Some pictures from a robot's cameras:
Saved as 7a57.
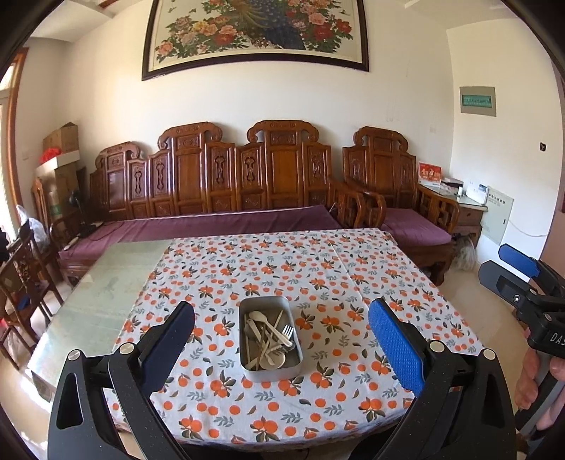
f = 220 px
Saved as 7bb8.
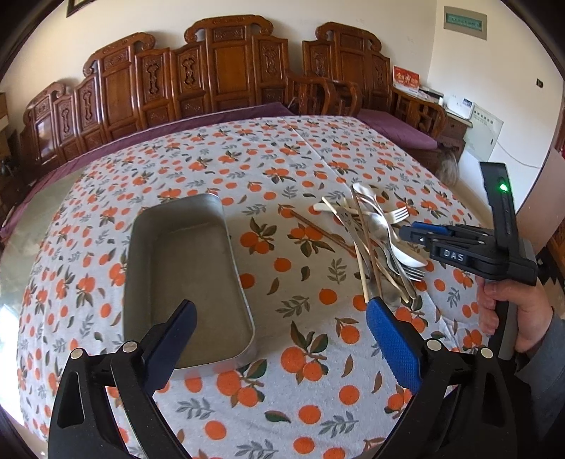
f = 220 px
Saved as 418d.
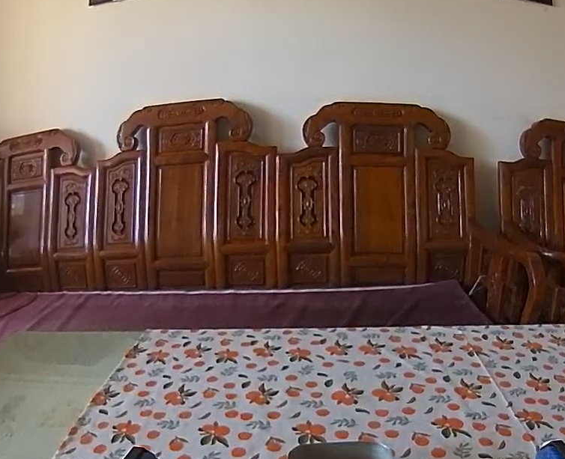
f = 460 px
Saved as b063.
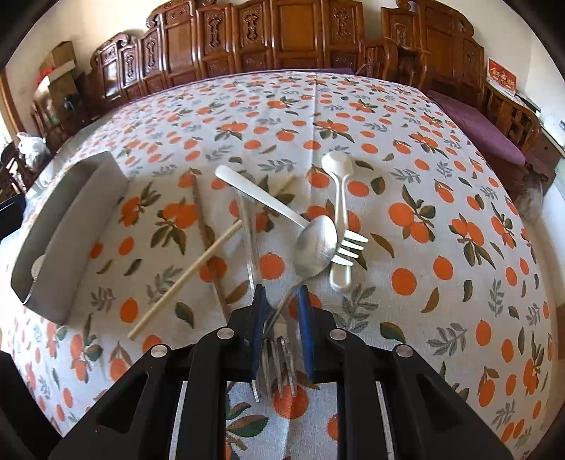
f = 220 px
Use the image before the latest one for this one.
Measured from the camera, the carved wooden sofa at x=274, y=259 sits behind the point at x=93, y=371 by eighty centimetres.
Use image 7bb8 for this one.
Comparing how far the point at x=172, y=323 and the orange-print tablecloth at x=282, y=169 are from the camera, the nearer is the point at x=172, y=323.
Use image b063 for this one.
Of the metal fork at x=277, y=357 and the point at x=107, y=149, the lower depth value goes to the metal fork at x=277, y=357.
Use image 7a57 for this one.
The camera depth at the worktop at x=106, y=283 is sixty-one centimetres.
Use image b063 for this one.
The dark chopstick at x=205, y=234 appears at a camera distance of seventeen centimetres.
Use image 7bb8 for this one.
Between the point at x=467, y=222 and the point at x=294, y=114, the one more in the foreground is the point at x=467, y=222.
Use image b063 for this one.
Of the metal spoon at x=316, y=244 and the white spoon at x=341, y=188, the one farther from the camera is the white spoon.
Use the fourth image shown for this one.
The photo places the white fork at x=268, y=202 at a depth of seventeen centimetres.
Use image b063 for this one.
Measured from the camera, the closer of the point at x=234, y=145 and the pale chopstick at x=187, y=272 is the pale chopstick at x=187, y=272.
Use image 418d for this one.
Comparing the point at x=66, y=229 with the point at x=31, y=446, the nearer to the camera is the point at x=31, y=446.
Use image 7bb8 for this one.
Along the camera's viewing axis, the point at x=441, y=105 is one hundred fifteen centimetres out.
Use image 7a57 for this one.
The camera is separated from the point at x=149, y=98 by one hundred twenty-one centimetres.
